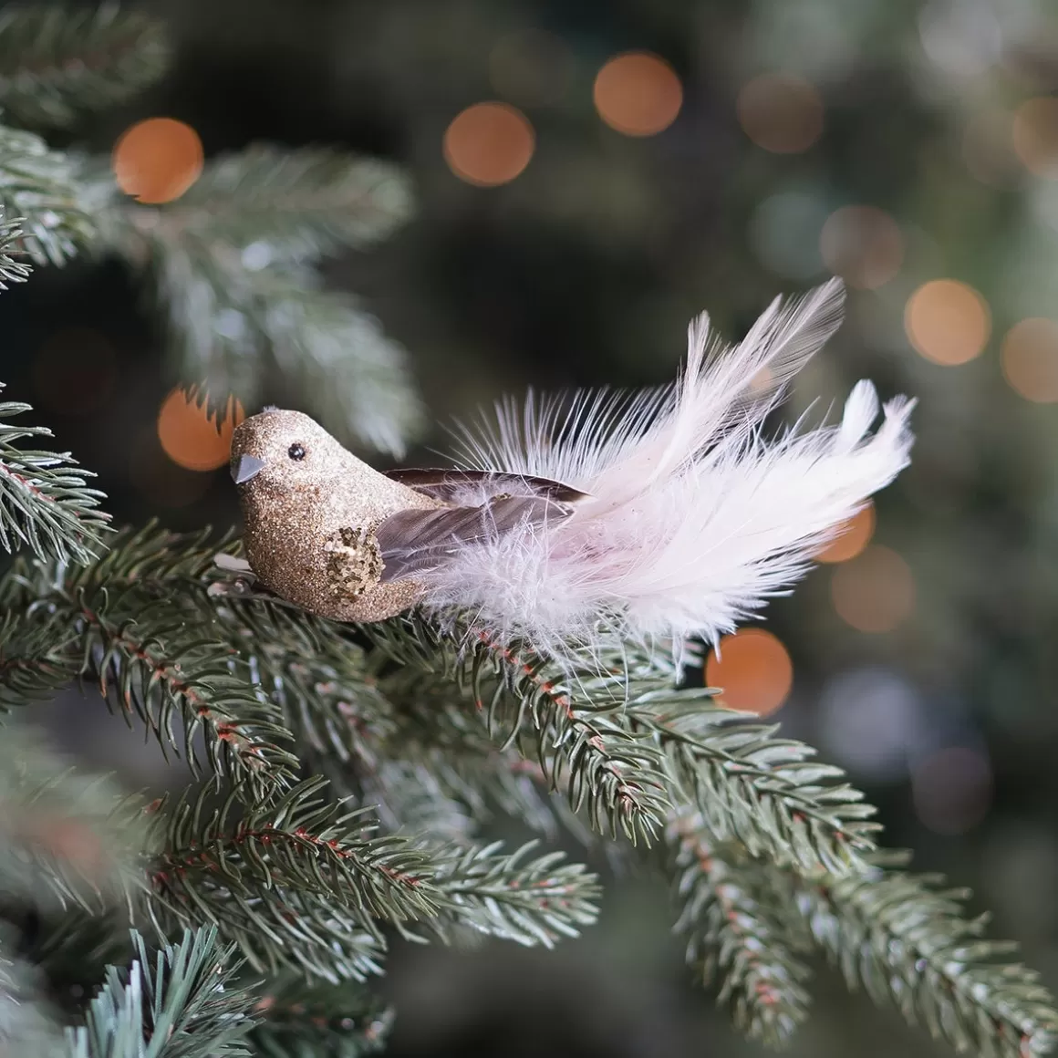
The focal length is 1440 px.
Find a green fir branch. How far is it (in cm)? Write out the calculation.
Position in the image: (273, 283)
Edges: (92, 165), (416, 431)
Apparent size = √((416 - 92)² + (431 - 165)²) = 419 px
Physical size ≈ 12.9 cm
Depth = focal length × physical size / apparent size = 1440 × 12.9 / 419 = 44.3 cm
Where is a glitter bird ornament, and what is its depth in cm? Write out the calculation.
Position in the image: (581, 503)
Edges: (248, 555), (909, 450)
Apparent size = √((909 - 248)² + (555 - 450)²) = 669 px
Physical size ≈ 14.5 cm
Depth = focal length × physical size / apparent size = 1440 × 14.5 / 669 = 31.2 cm
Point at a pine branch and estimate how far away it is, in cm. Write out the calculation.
Position in the image: (639, 746)
Edges: (368, 632), (872, 839)
Apparent size = √((872 - 368)² + (839 - 632)²) = 545 px
Physical size ≈ 11.9 cm
Depth = focal length × physical size / apparent size = 1440 × 11.9 / 545 = 31.4 cm
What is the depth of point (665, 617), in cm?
31.4
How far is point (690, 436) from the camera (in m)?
0.309
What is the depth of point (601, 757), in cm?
29.6
